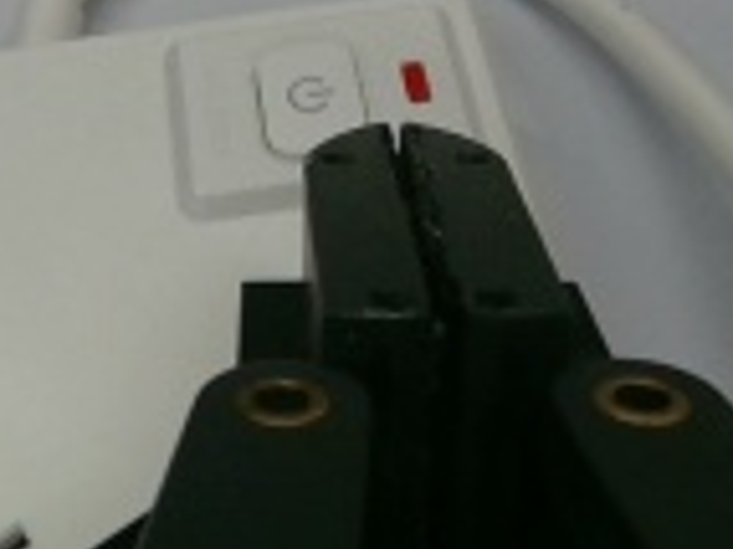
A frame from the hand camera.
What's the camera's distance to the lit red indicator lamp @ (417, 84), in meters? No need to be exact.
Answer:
0.14m
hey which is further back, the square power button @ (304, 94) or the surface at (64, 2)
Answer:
the surface at (64, 2)
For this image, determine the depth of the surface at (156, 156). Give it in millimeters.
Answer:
137mm
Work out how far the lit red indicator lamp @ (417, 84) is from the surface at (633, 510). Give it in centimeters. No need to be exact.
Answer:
9cm
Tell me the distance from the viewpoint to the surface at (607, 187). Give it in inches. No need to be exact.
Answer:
6in
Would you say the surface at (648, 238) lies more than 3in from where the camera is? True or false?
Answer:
true
